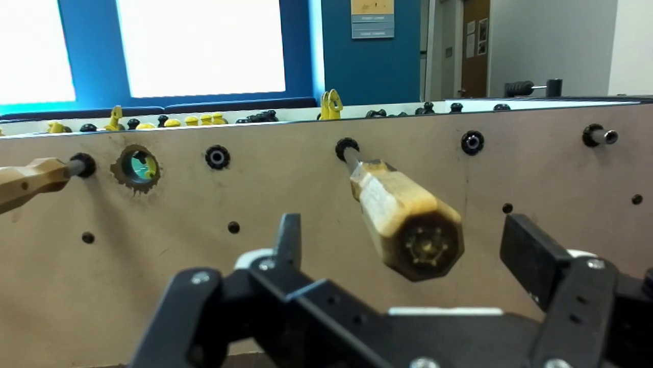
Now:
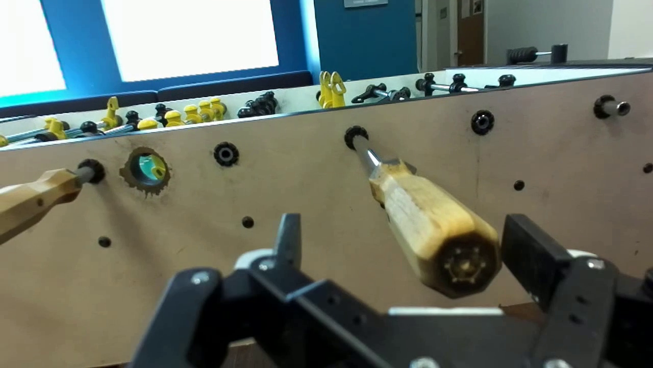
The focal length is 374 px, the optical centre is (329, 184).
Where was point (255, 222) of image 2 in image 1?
[241, 227]
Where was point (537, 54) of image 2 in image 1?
[533, 88]
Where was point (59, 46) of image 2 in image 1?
[74, 60]
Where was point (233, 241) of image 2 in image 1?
[218, 245]
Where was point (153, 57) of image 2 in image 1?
[163, 76]
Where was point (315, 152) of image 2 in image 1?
[305, 161]
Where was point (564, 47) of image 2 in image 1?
[559, 81]
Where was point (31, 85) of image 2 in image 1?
[42, 95]
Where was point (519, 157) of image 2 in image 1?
[508, 180]
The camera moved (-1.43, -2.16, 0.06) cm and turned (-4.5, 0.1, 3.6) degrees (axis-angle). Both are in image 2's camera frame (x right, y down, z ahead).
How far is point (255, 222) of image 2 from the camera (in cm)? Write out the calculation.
Same point in image 1: (241, 227)
Lens distortion: small
With the camera's turn undone = (241, 227) rotated by (4.5, -0.1, -3.6) degrees = (243, 203)
Shift in y = 203 - 222 = -19 px
Pixels from centre = 203 - 184 = 19 px
Depth = (focal length * move down - pixels from centre * move ahead) / shift = (374 * (-2.16) - 19 * 0.06) / (-19) = (-807.84 - 1.14) / (-19) = -808.98 / (-19) = 42.6 cm
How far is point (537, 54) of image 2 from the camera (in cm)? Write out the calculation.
Same point in image 1: (533, 88)
Lens distortion: small
With the camera's turn undone = (533, 88) rotated by (4.5, -0.1, -3.6) degrees = (530, 43)
Shift in y = 43 - 54 = -11 px
Pixels from centre = 43 - 184 = -141 px
Depth = (focal length * move down - pixels from centre * move ahead) / shift = (374 * (-2.16) - (-141) * 0.06) / (-11) = (-807.84 - (-8.46)) / (-11) = -799.38 / (-11) = 72.7 cm
